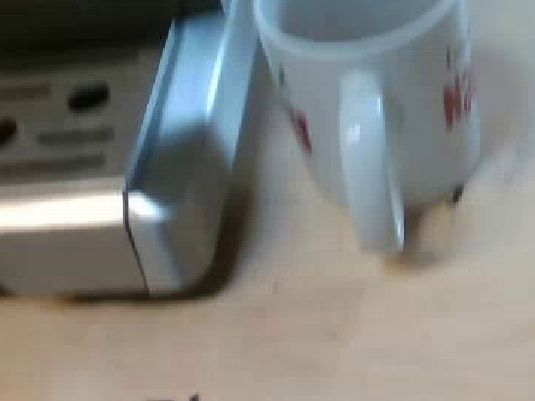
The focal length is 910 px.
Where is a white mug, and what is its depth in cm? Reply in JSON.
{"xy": [361, 14], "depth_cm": 39.1}
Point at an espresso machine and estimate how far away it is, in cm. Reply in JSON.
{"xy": [58, 27], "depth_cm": 42.7}
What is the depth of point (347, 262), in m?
0.381
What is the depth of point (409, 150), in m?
0.361
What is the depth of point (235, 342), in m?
0.365
